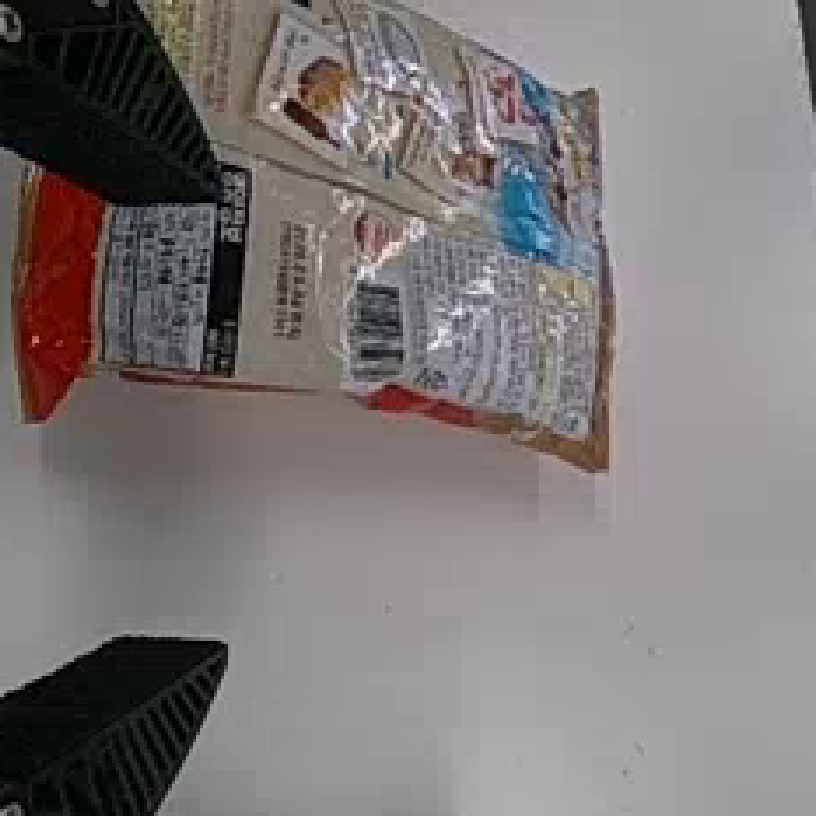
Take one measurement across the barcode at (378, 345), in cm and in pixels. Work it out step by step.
True size ≈ 2.9 cm
Edges: (378, 285), (378, 379)
Size in the image = 379 - 285 = 94 px
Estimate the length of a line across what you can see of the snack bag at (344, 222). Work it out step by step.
True size ≈ 19.7 cm
Edges: (26, 193), (605, 247)
Size in the image = √((605 - 26)² + (247 - 193)²) = 582 px
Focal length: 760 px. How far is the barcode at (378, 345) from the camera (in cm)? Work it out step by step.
Distance from the camera = focal length · true size / size in the image = 760 · 2.9 / 94 = 23.4 cm
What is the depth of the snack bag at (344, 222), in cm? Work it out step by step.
Distance from the camera = focal length · true size / size in the image = 760 · 19.7 / 582 = 25.7 cm
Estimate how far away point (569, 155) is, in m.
0.306
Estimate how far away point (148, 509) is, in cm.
23.2
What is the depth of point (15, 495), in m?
0.212
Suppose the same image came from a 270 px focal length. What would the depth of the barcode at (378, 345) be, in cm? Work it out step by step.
Distance from the camera = focal length · true size / size in the image = 270 · 2.9 / 94 = 8.3 cm
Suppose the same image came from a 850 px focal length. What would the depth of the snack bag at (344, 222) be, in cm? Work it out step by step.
Distance from the camera = focal length · true size / size in the image = 850 · 19.7 / 582 = 28.8 cm
